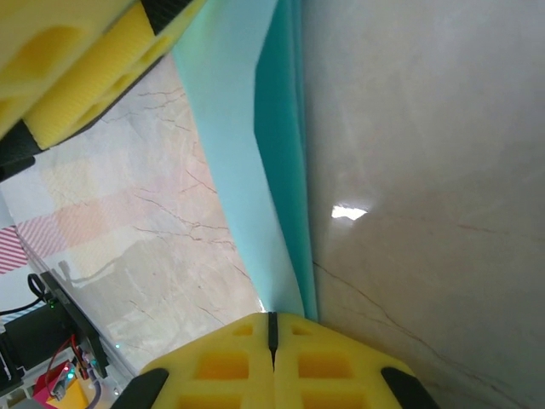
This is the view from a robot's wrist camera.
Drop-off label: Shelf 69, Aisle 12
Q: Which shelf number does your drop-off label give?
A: Shelf 69
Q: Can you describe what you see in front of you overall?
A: A folded sheet in light blue and teal lies across a glossy, marble-like surface with thin reddish-brown veins. Yellow gripper parts with black details show at the bottom and upper left. Some electronics with wires and small lights are in the lower left corner.
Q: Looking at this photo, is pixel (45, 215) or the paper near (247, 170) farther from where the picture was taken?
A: Pixel (45, 215)
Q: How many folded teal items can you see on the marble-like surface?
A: There is one folded teal item.
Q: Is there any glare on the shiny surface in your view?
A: Yes, a small bright white reflection shows on the glossy surface.
